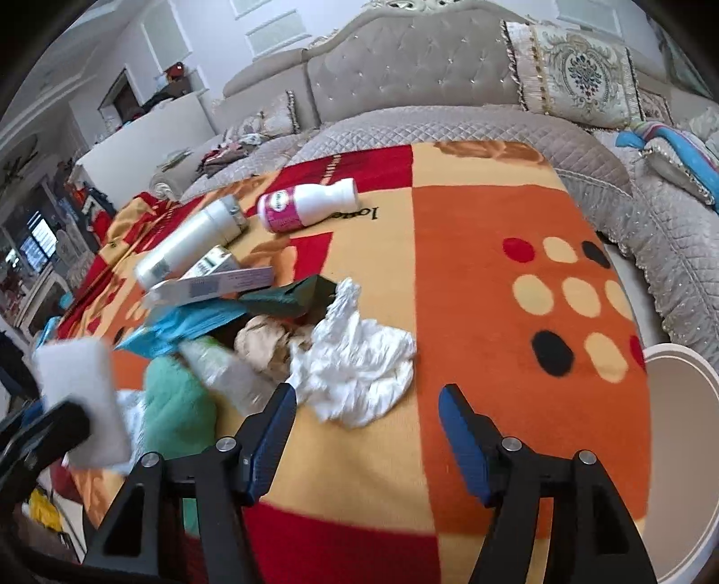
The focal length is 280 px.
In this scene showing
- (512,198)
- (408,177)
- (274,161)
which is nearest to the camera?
(512,198)

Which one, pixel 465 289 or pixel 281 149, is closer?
pixel 465 289

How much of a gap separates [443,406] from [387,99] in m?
1.51

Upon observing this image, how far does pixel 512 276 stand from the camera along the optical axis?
18.3cm

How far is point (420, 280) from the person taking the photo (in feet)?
0.67

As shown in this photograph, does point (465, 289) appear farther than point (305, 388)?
Yes

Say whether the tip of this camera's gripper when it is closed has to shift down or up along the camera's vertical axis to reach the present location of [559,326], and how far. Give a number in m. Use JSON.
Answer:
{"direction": "up", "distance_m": 0.032}

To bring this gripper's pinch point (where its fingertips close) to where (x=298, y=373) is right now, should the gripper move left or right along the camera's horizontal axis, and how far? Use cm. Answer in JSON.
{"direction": "left", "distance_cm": 3.4}

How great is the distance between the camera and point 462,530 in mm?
99

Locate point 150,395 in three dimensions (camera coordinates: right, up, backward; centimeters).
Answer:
(-14.2, -5.2, -14.1)

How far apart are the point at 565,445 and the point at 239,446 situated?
0.497ft

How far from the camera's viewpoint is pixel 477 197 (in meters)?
0.25

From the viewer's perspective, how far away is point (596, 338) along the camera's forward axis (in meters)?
0.13

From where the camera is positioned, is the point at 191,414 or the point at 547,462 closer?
the point at 547,462

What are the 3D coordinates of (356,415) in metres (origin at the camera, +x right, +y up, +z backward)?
(-0.003, -0.052, -0.143)

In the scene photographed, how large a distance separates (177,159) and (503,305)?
1.96m

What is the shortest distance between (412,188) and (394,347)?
0.746ft

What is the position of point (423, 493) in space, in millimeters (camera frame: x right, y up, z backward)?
(31, -87, -116)

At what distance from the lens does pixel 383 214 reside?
274mm

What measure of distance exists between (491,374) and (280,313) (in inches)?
4.80

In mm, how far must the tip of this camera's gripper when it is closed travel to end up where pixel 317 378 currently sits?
26

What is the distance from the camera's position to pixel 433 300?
0.19 meters

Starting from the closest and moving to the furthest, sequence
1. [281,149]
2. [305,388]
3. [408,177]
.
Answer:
[305,388], [408,177], [281,149]

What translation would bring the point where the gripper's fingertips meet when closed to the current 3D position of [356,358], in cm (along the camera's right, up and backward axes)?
(-0.4, 1.6, -1.4)

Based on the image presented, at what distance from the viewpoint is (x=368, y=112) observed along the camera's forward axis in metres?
1.17

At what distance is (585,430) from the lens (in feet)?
0.35

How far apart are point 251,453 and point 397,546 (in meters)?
0.09
